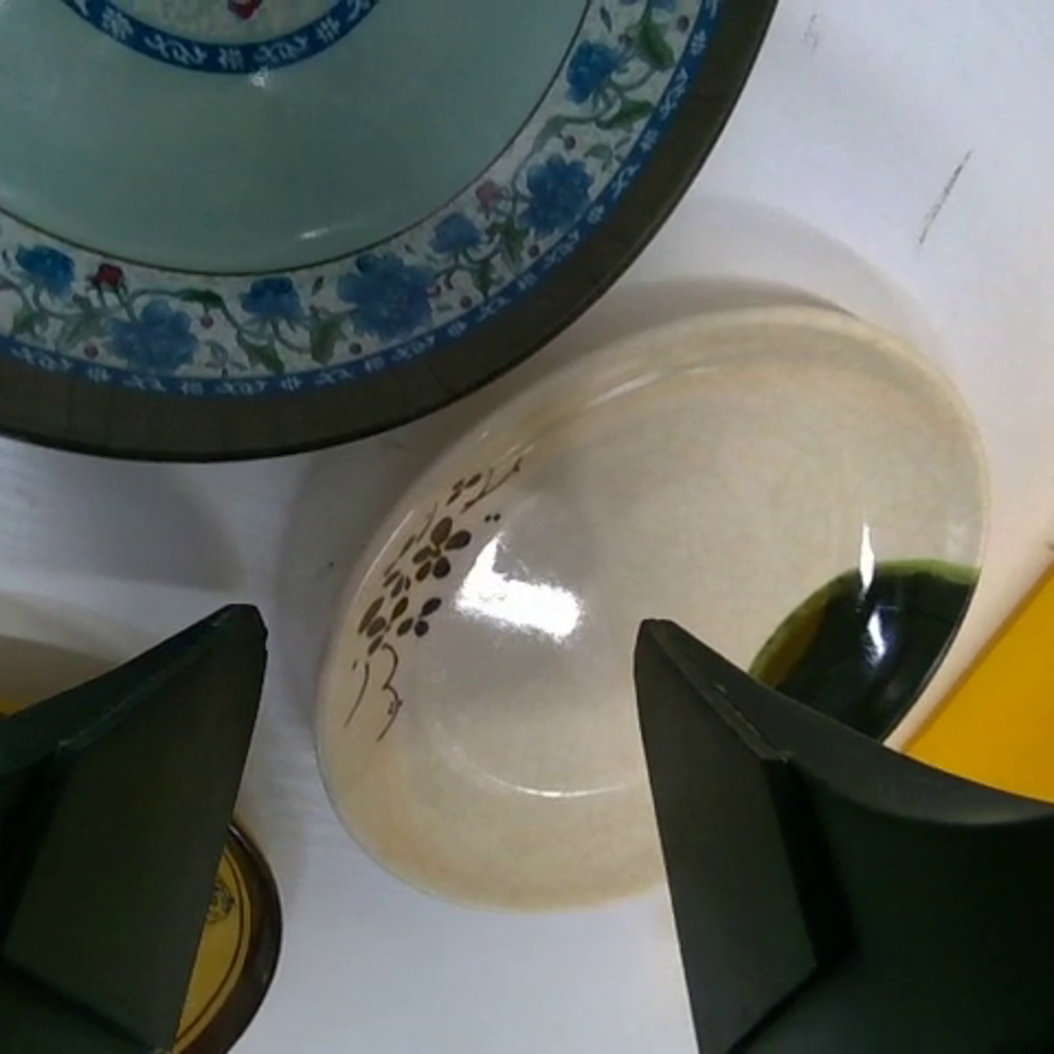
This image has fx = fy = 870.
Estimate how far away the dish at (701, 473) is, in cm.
16.9
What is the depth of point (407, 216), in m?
0.127
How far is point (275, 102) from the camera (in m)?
0.115
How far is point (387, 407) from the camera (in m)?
0.129
